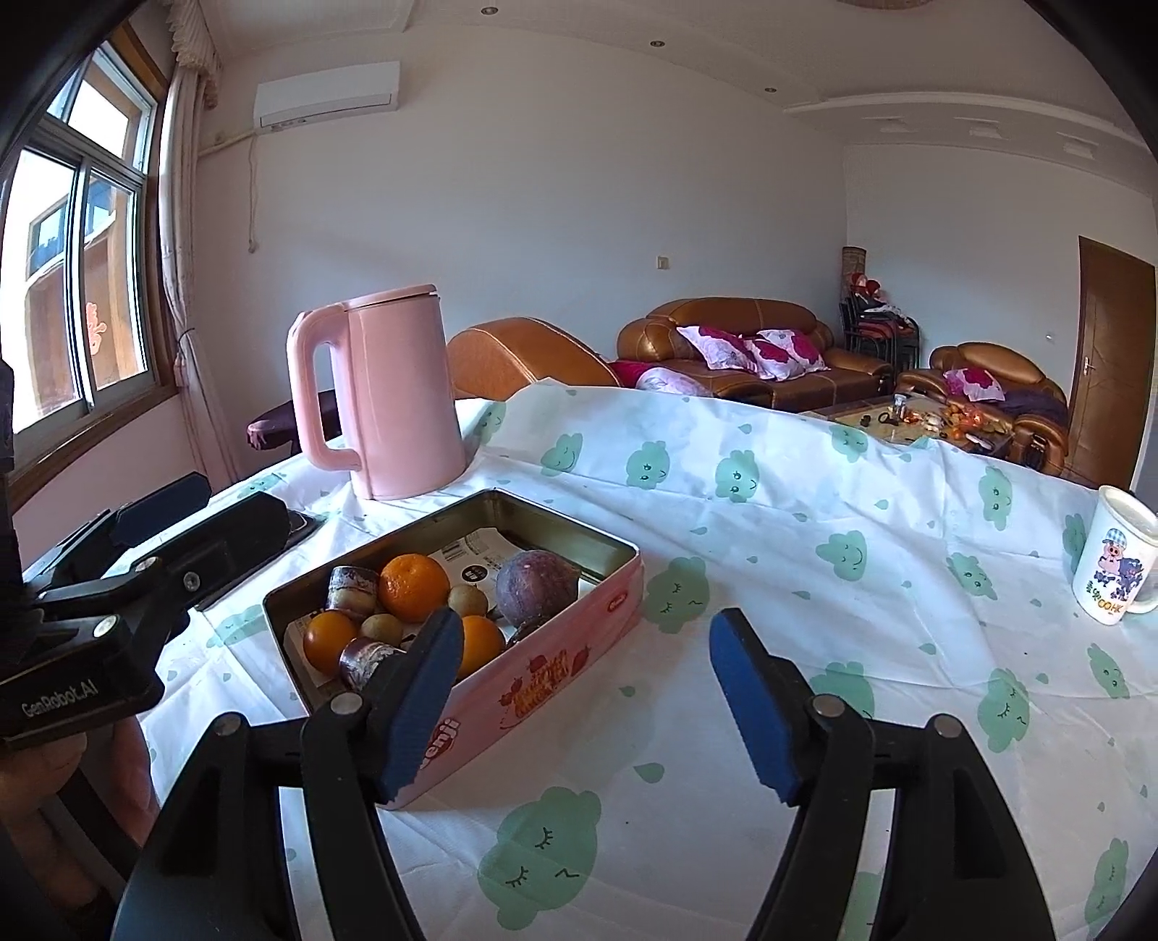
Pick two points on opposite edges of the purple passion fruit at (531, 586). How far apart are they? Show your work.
Real size ≈ 4.8 cm
Edge pixels: (499, 610), (567, 561)
Apparent size = √((567 − 499)² + (610 − 561)²) = 84 px
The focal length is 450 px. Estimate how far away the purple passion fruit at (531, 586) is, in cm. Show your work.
Distance = focal length × real size ÷ apparent size = 450 × 4.8 ÷ 84 = 25.7 cm
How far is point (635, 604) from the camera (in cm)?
25.7
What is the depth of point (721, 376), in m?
2.18
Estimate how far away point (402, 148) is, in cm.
169.4
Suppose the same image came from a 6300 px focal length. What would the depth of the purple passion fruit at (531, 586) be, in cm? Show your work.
Distance = focal length × real size ÷ apparent size = 6300 × 4.8 ÷ 84 = 360.0 cm
